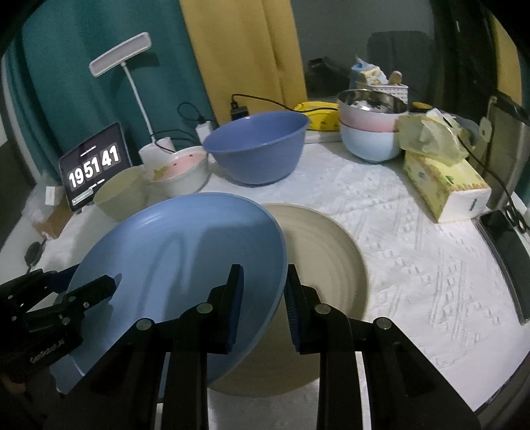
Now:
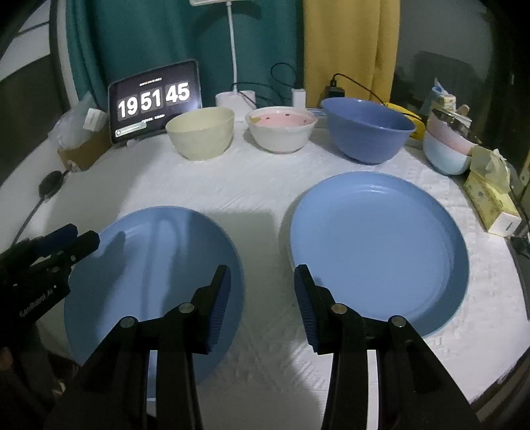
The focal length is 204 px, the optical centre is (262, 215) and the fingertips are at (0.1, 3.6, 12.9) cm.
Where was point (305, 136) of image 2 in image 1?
[200, 175]
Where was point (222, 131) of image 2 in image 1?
[129, 193]
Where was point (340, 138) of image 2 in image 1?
[228, 168]
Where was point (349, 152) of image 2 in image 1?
[243, 180]
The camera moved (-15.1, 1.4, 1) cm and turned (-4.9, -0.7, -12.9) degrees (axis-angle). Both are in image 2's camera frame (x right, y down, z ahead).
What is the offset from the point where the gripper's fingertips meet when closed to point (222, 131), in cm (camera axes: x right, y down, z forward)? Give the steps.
Match in image 1: (129, 193)
Lens distortion: too large to triangulate
Estimated depth ≈ 28.9 cm
Right of the camera ≈ -6.2 cm
Down from the camera ≈ -12.8 cm
From the fingertips = (right, down, depth) - fingertips = (-6.2, -12.8, 28.9) - (0.1, 3.6, 12.9) = (-6.3, -16.4, 16.0) cm
Between the fingers? no
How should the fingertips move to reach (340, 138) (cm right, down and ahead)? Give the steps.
Match in image 1: (228, 168)
Lens distortion: too large to triangulate
Estimated depth ≈ 28.2 cm
Right of the camera ≈ 12.0 cm
Down from the camera ≈ -12.0 cm
From the fingertips = (right, down, depth) - fingertips = (12.0, -12.0, 28.2) - (0.1, 3.6, 12.9) = (11.9, -15.6, 15.3) cm
Between the fingers? no
